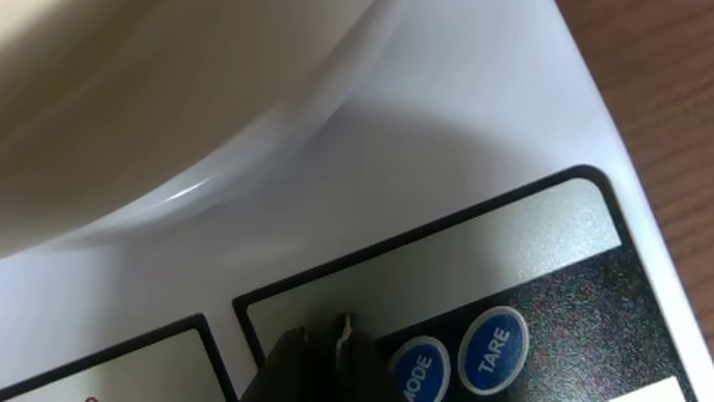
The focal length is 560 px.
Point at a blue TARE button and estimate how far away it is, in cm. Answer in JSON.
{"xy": [494, 341], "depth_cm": 9.3}
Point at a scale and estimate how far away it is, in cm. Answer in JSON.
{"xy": [453, 221], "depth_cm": 9.5}
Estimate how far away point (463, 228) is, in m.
0.09
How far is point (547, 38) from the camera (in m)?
0.10
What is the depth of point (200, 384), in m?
0.10
